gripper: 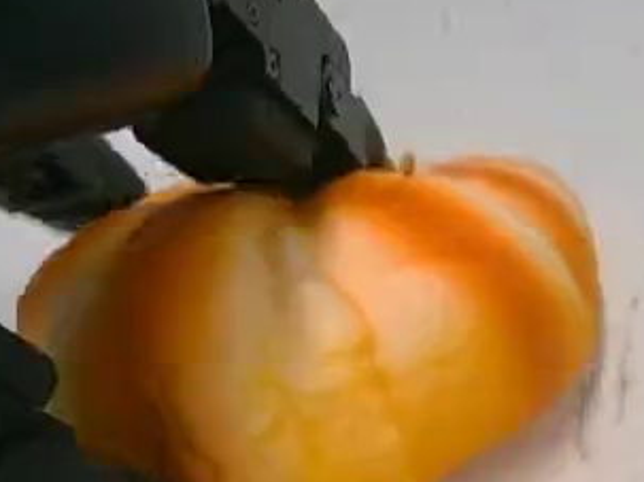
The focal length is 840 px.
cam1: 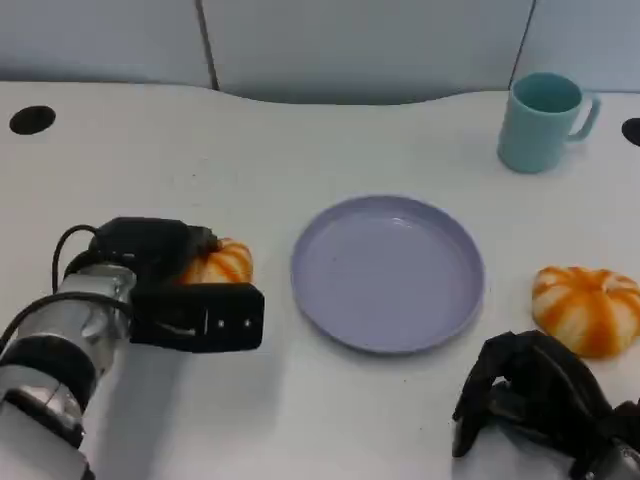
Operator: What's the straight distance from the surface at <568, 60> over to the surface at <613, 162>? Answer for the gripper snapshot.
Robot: 55 mm
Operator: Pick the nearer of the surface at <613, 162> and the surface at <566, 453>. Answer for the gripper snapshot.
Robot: The surface at <566, 453>
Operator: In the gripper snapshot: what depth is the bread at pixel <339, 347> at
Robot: 123 mm
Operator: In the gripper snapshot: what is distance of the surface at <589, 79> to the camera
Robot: 245 mm
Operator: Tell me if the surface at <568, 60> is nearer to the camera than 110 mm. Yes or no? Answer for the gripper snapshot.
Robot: No
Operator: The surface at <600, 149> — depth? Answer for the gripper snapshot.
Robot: 219 mm
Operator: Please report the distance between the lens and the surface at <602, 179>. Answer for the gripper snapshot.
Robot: 209 mm
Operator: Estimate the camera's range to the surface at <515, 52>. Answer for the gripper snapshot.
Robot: 269 mm
